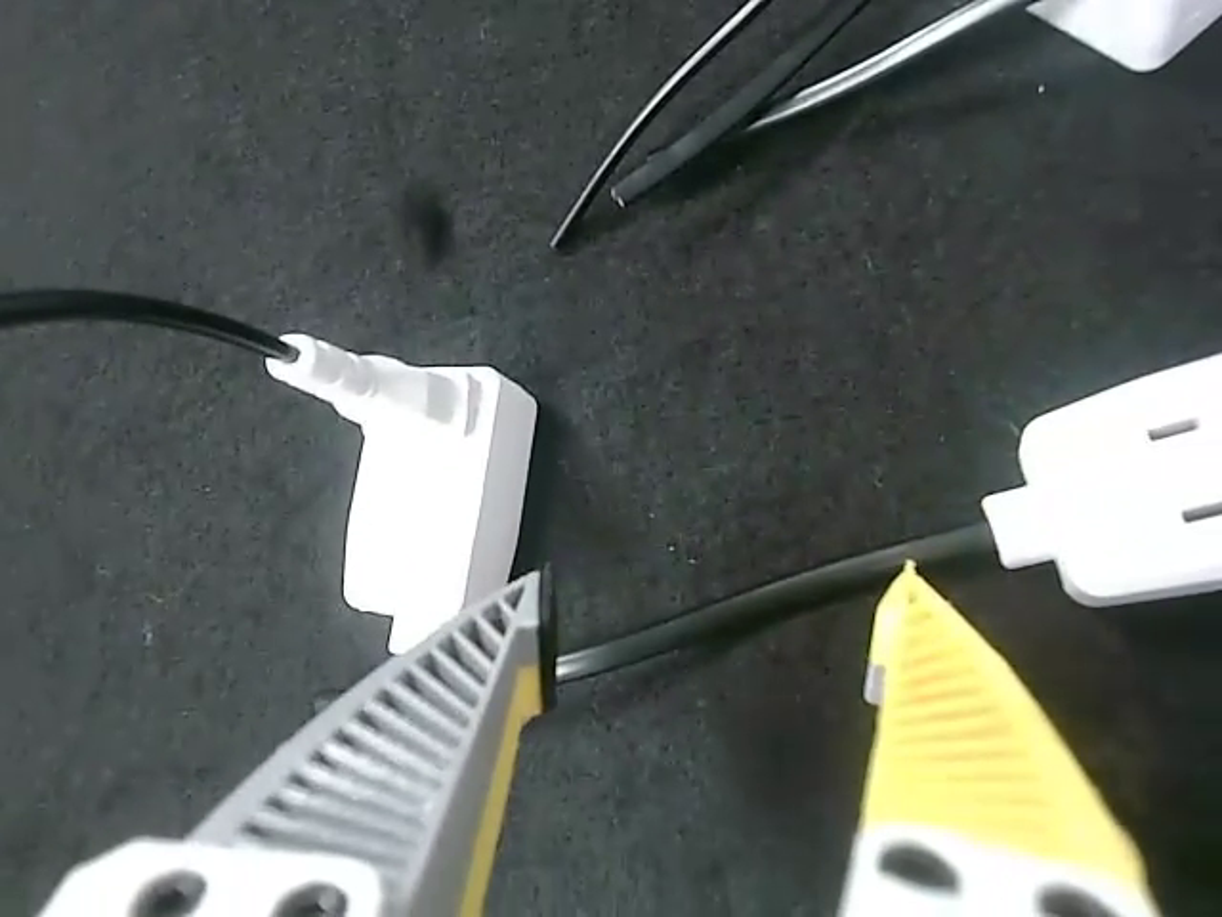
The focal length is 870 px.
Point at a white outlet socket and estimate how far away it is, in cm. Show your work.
Location: (1129, 507)
Opposite edges: (1101, 392), (1101, 606)
Apparent span = 606 − 392 = 214 px
Real span ≈ 3.1 cm
Depth = focal length × real span / apparent span = 870 × 3.1 / 214 = 12.6 cm
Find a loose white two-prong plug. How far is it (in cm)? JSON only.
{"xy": [430, 490], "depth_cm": 16.1}
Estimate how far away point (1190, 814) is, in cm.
12.2
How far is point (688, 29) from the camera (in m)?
0.19
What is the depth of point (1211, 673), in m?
0.13
